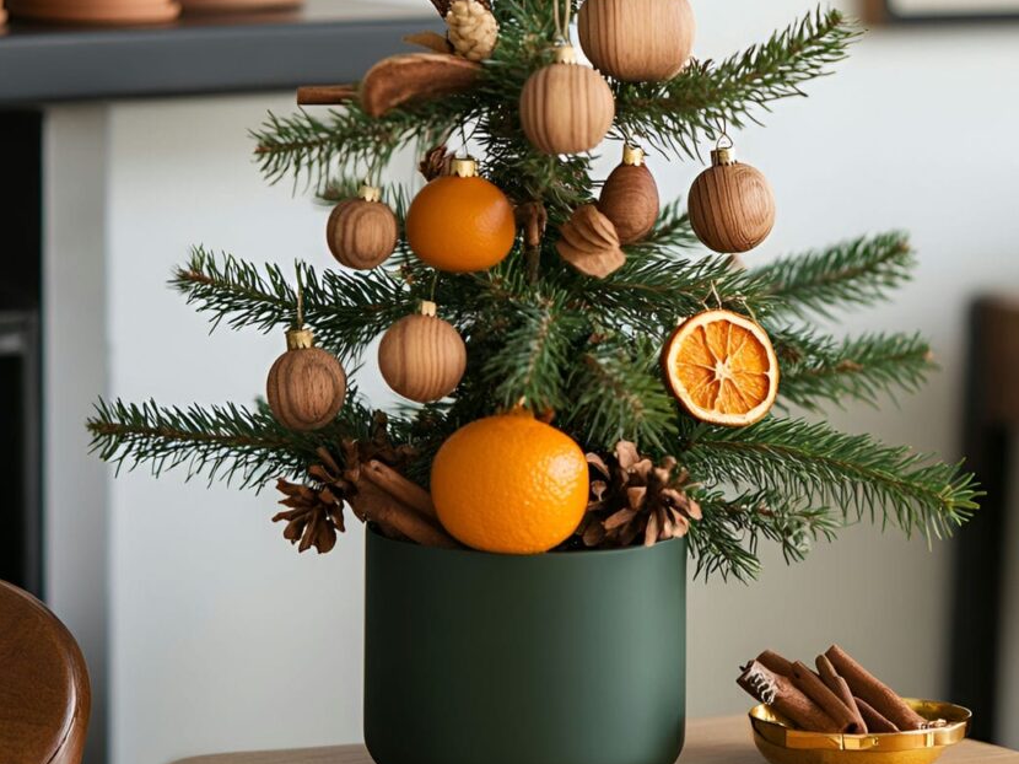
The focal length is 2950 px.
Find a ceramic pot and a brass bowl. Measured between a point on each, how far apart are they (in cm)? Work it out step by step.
Ceramic pot: pixel (524, 672), depth ≈ 136.5 cm
Brass bowl: pixel (858, 746), depth ≈ 141.1 cm
Gap in the image plane ≈ 16.5 cm
Depth gap = 141.1 - 136.5 = 4.6 cm
Distance = √(gap in the image plane² + depth gap²) = √(16.5² + 4.6²) = 17.1 cm
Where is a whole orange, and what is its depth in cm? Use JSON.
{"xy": [510, 484], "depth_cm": 133.8}
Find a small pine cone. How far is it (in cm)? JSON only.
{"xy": [636, 499], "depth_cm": 137.7}
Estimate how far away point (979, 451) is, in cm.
292.7
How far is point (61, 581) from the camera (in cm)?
226.0
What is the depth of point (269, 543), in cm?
258.6
